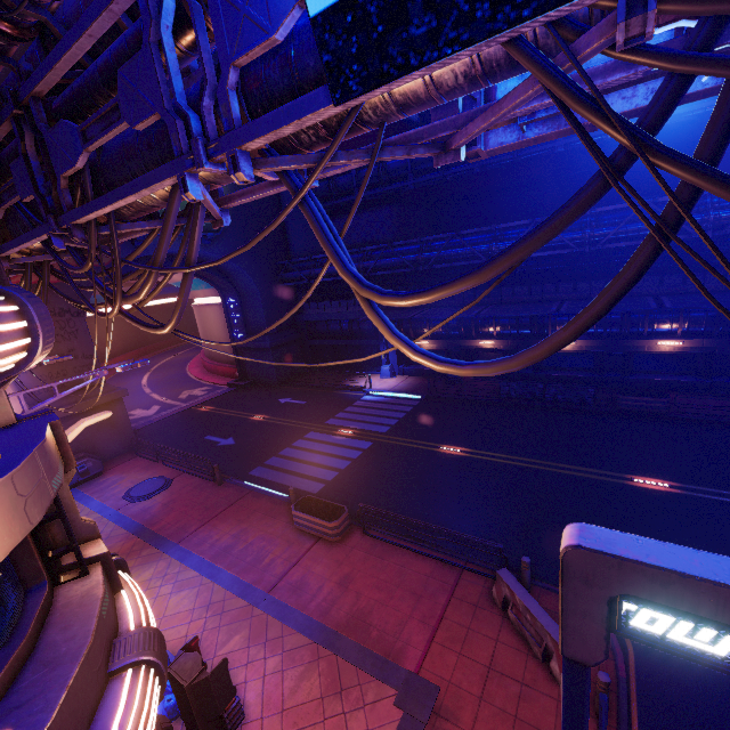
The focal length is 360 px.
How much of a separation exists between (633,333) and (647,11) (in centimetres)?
2517

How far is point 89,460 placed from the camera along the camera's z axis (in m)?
19.7

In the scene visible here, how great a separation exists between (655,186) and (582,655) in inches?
1692

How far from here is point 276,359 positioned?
33031mm

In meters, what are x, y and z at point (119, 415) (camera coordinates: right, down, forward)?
(-15.12, 3.12, 22.45)

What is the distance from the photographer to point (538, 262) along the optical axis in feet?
79.0

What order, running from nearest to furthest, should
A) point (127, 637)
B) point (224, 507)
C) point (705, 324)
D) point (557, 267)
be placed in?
point (127, 637) < point (224, 507) < point (705, 324) < point (557, 267)

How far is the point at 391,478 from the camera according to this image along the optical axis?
16.6 metres

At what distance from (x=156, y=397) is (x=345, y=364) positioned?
18271 millimetres

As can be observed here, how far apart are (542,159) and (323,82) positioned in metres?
34.3

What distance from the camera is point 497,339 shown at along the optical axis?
84.4 ft

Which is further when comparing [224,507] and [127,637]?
[224,507]

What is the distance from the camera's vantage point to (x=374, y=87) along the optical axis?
3225 millimetres

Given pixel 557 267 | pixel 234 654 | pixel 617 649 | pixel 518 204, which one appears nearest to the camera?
pixel 617 649

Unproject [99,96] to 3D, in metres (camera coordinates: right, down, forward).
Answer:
(-4.54, -4.60, 6.25)

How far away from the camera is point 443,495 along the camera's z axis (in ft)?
49.1

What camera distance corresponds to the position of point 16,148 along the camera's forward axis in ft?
27.2

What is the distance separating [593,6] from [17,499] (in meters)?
6.57

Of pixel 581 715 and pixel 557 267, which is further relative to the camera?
pixel 557 267

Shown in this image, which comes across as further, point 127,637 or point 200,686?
point 200,686

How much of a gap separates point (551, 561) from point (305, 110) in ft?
42.9

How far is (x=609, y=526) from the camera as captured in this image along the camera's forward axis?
1226cm

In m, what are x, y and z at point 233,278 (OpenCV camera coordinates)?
(-11.52, -7.53, 31.92)
